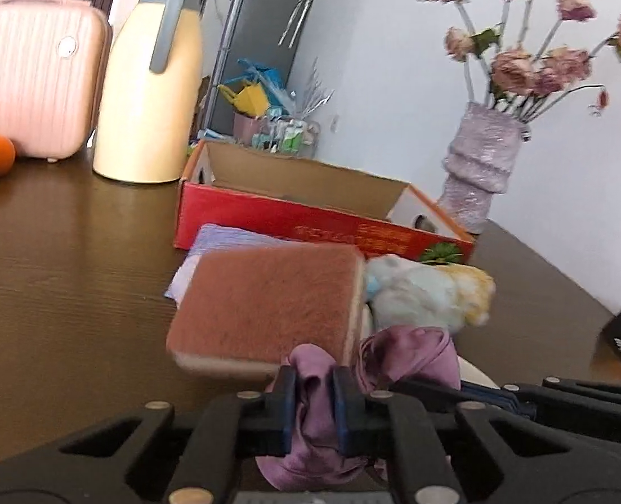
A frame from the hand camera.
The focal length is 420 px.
the depth at point (361, 486)? Report lengths in inches. Digits only. 8.2
Relative to the camera, is point (336, 109) farther off than point (445, 114)? Reply YES or NO. YES
Which has the larger distance to the camera, point (583, 455) or point (503, 334)? point (503, 334)
So how far is point (132, 188) from point (361, 486)? Report lengths in inches. Digits only. 17.9
distance camera point (142, 178)
Report lengths in inches. Digits only. 20.9
Using depth, how far is point (142, 178) from point (336, 109)? Report lengths in inches. Digits only. 65.8
